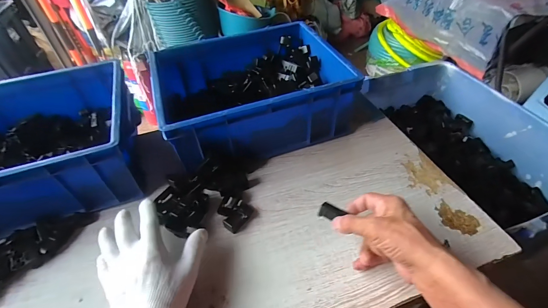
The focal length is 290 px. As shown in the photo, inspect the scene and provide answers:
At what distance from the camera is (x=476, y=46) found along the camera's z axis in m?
1.117

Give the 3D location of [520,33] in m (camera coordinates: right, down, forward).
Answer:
(1.331, -0.649, 1.576)

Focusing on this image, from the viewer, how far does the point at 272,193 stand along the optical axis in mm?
487

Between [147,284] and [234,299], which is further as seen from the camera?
[234,299]

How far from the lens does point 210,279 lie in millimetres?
404

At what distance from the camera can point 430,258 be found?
304 millimetres

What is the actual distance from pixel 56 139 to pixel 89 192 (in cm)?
18.8

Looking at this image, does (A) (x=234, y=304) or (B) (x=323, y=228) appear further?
(B) (x=323, y=228)

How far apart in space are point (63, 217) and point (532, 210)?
889 millimetres

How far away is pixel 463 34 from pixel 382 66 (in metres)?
0.835

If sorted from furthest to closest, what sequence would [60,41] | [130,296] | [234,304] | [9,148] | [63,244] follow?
[60,41] → [9,148] → [63,244] → [234,304] → [130,296]

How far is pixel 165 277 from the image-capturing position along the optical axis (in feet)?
1.126

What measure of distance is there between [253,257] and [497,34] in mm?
1168

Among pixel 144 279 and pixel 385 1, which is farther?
pixel 385 1

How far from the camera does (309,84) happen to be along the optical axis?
1.926 feet

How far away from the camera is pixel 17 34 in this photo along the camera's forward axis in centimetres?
176.5

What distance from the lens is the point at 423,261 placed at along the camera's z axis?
306mm

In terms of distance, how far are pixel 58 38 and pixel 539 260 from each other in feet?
8.219

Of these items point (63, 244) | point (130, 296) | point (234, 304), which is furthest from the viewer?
point (63, 244)

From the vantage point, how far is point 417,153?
0.531 metres

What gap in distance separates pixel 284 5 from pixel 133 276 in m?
1.942

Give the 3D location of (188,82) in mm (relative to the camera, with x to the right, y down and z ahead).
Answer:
(-188, -158, 647)

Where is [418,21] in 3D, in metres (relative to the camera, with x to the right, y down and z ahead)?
(0.694, -0.635, 1.401)
